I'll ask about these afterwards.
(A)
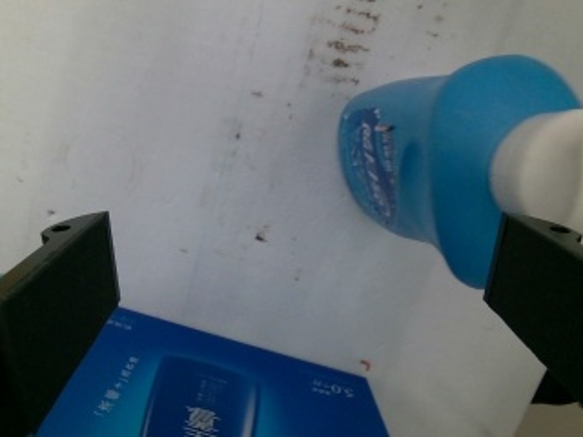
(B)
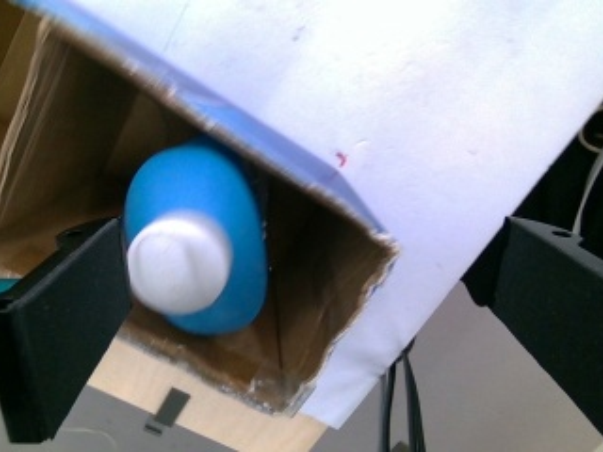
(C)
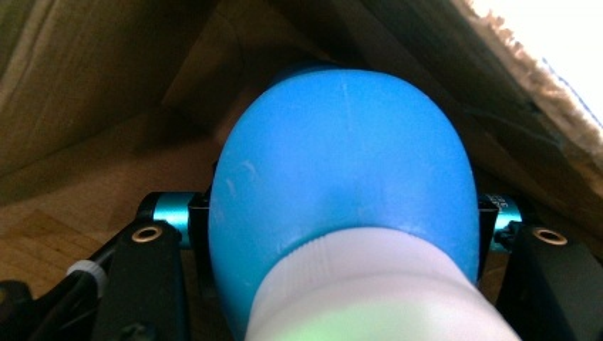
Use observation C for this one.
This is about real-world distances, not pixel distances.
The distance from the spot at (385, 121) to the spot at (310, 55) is 0.149m.
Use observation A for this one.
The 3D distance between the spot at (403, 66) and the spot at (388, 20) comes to 0.032m.
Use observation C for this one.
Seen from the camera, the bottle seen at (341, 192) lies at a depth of 0.060m.
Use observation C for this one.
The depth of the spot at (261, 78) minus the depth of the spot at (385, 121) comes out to 0.137m.
